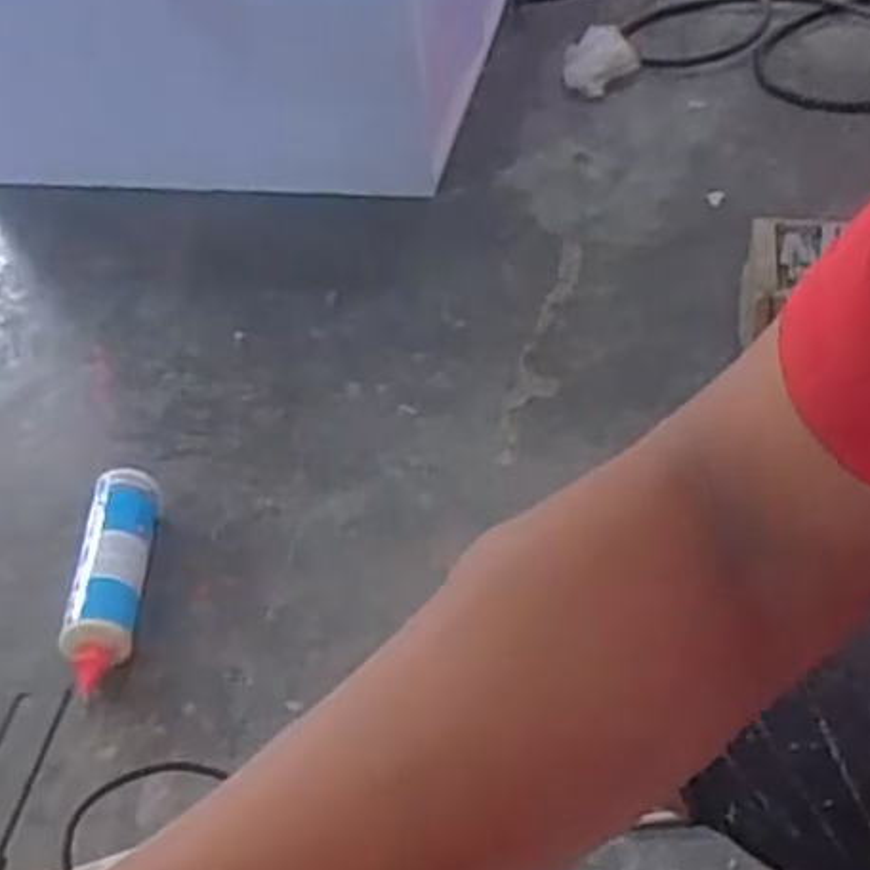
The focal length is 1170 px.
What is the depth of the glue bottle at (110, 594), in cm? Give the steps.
Edge pixels: (133, 468), (84, 694)
Physical size ≈ 22.4 cm
Size in the image = √((133 − 84)² + (694 − 468)²) = 231 px
Distance from the camera = focal length × physical size ÷ size in the image = 1170 × 22.4 ÷ 231 = 113.5 cm
